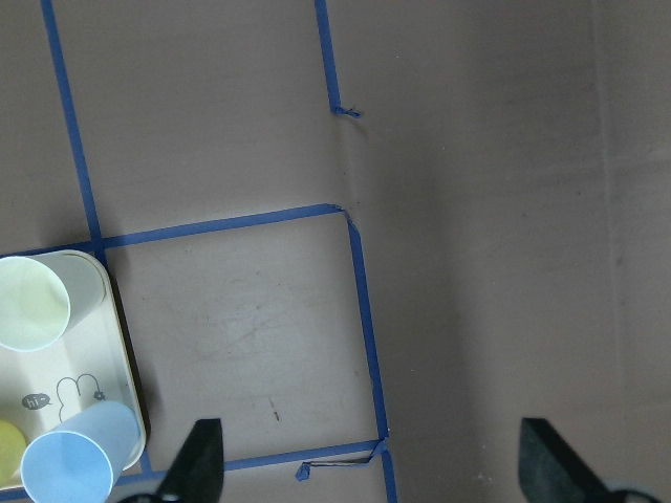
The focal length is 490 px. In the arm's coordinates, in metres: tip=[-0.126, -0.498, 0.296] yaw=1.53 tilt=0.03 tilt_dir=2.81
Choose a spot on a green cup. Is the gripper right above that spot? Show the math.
Green cup: at (33, 304)
Going straight down, the gripper lands at: (351, 286)
Error right in the picture ≈ -0.298 m
Error up in the picture ≈ -0.009 m
Picture right, in the arm's axes = (cos(yaw), sin(yaw)) = (cos(1.53), sin(1.53)) = (0.041, 0.999)
Picture up, in the arm's axes = (-sin(yaw), cos(yaw)) = (-0.999, 0.041)
Move = error right × picture right + error up × picture up = -0.298 × (0.041, 0.999) + (-0.009) × (-0.999, 0.041) = (-0.003, -0.298) m
Target = tip + move = (-0.126, -0.498) + (-0.003, -0.298) = (-0.129, -0.796) m
Length of the move = √((-0.003)² + (-0.298)²) = 0.298 m
Lined up (within 0.02 m)? 0.298 ≥ 0.02, so no
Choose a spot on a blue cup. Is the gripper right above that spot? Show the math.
Blue cup: at (79, 461)
Going straight down, the gripper lands at: (351, 286)
Error right in the picture ≈ -0.258 m
Error up in the picture ≈ -0.157 m
Picture right, in the arm's axes = (cos(yaw), sin(yaw)) = (cos(1.53), sin(1.53)) = (0.041, 0.999)
Picture up, in the arm's axes = (-sin(yaw), cos(yaw)) = (-0.999, 0.041)
Move = error right × picture right + error up × picture up = -0.258 × (0.041, 0.999) + (-0.157) × (-0.999, 0.041) = (0.146, -0.264) m
Target = tip + move = (-0.126, -0.498) + (0.146, -0.264) = (0.020, -0.762) m
Length of the move = √(0.146² + (-0.264)²) = 0.302 m
Lined up (within 0.02 m)? 0.302 ≥ 0.02, so no
